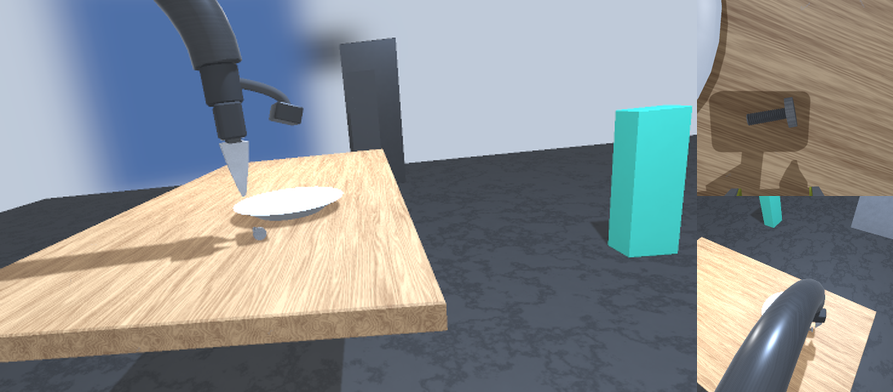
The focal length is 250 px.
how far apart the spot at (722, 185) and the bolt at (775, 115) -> ~7.5 cm
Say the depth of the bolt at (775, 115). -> ~15.8 cm
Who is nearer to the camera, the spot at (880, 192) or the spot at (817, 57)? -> the spot at (817, 57)
